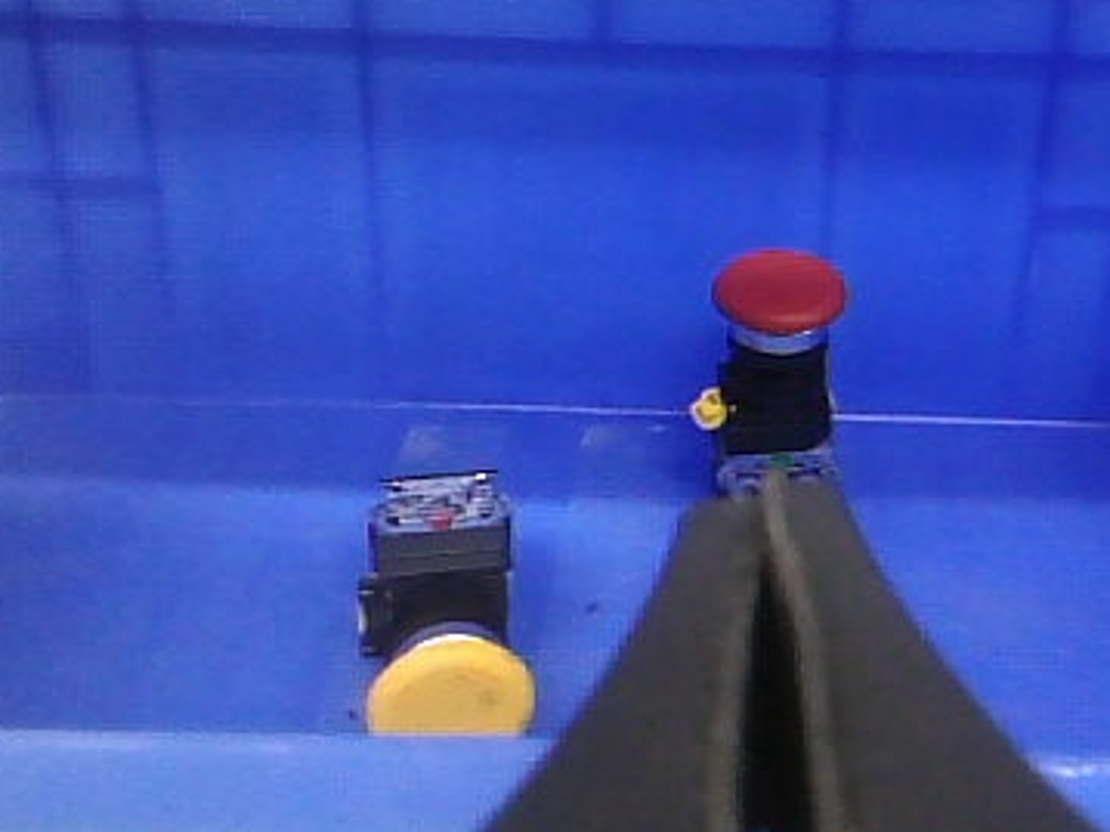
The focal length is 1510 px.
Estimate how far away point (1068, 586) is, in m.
0.407
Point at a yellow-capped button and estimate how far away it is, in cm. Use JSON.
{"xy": [446, 641], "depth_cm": 32.3}
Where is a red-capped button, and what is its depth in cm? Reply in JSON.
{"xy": [777, 338], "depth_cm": 39.4}
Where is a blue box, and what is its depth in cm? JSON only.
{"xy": [422, 793], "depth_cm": 14.9}
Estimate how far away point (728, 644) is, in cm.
8.9
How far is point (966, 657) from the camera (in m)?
0.378
